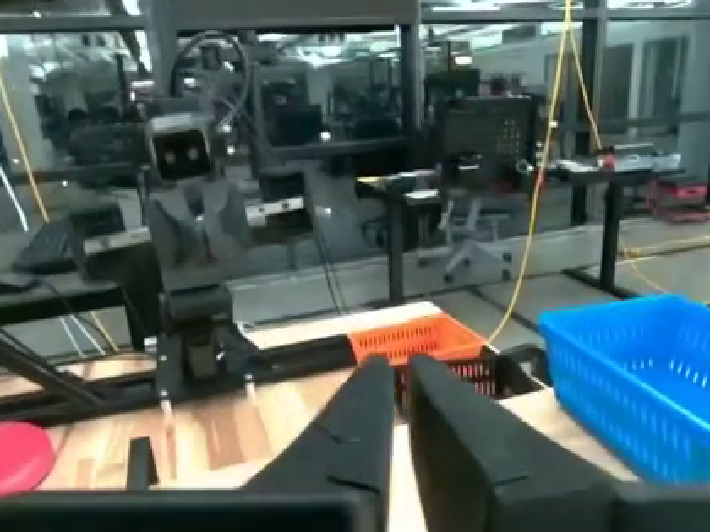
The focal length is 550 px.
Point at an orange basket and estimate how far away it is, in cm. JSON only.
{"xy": [435, 336], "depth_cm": 80.8}
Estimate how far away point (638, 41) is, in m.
4.54
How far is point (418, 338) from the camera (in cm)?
80.3
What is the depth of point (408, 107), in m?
3.83
